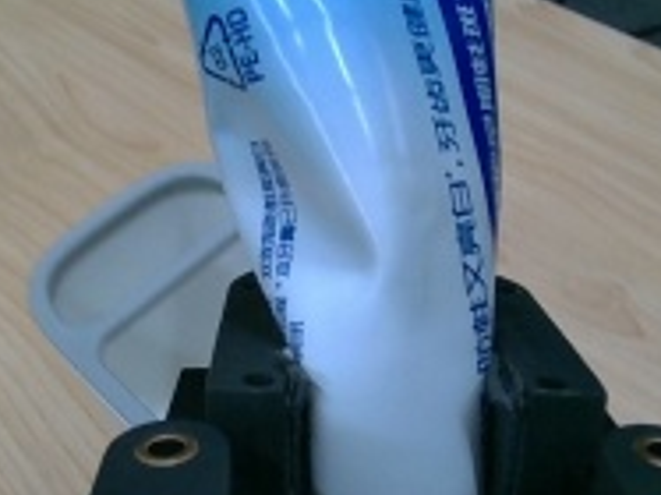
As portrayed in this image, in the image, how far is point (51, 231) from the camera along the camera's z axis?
0.388 meters

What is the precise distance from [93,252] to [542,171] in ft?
0.790

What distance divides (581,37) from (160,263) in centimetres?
32.0

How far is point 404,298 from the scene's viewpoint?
3.17 inches

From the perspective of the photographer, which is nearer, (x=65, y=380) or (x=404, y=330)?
(x=404, y=330)

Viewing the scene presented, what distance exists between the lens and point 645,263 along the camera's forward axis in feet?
1.149

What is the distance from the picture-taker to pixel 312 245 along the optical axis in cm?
8.4

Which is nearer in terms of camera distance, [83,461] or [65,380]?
[83,461]

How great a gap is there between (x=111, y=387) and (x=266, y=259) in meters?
0.129

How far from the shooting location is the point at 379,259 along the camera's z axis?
0.080m

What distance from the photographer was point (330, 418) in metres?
0.082

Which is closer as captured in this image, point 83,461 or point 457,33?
point 457,33

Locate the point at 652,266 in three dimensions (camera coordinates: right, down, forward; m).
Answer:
(0.144, 0.009, 0.349)

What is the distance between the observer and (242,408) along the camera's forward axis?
7.6cm

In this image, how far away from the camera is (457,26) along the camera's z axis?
0.080 m

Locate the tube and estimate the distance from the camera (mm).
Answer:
(365, 146), 79 mm

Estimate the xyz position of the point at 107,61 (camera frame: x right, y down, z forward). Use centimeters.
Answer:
(-13.5, -11.2, 47.2)
